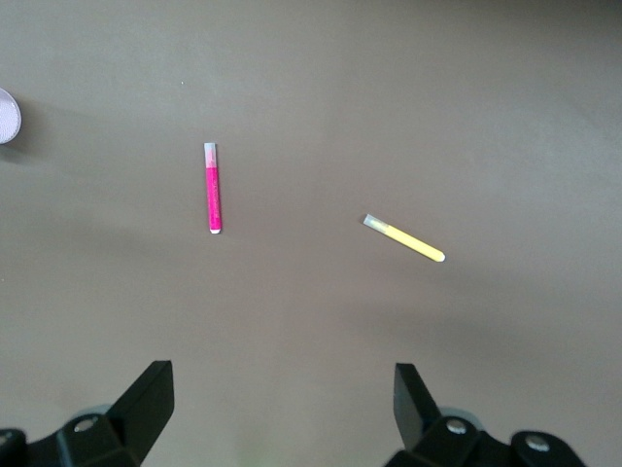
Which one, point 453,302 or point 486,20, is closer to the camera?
point 486,20

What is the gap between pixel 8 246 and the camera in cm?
59.0

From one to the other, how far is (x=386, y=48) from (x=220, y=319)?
18.53 inches

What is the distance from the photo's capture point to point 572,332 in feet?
1.90

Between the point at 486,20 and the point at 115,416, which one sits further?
the point at 486,20

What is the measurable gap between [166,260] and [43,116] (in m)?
0.27

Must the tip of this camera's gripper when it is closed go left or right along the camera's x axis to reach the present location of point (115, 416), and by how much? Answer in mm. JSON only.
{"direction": "left", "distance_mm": 50}

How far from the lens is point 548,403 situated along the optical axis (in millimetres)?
606

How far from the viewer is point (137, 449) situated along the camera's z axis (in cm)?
11.9

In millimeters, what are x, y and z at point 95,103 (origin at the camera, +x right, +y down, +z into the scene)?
(-316, -190, 540)

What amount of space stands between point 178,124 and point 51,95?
0.619 ft

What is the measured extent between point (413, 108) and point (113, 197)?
461 millimetres

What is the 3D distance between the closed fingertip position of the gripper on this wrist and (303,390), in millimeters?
496

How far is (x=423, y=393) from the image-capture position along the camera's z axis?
0.12m

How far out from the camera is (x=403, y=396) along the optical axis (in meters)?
0.13

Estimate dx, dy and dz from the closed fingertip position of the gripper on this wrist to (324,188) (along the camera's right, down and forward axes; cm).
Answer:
(2.6, -12.8, 38.8)

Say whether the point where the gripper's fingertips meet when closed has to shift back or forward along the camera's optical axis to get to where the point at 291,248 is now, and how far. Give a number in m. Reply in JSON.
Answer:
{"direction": "forward", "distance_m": 0.408}

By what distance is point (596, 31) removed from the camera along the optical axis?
496 millimetres

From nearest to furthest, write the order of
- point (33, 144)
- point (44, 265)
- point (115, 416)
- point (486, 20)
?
point (115, 416) → point (486, 20) → point (33, 144) → point (44, 265)

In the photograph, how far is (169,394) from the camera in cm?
14.8

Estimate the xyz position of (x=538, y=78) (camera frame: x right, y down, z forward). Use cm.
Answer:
(30.8, -21.4, 51.0)

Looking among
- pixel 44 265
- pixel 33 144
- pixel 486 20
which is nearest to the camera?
pixel 486 20

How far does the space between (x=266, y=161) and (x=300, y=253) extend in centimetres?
14.6

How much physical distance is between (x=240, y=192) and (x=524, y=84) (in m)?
0.42

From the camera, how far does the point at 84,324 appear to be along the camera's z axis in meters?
0.61

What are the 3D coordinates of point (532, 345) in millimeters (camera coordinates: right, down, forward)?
(344, 175, 588)
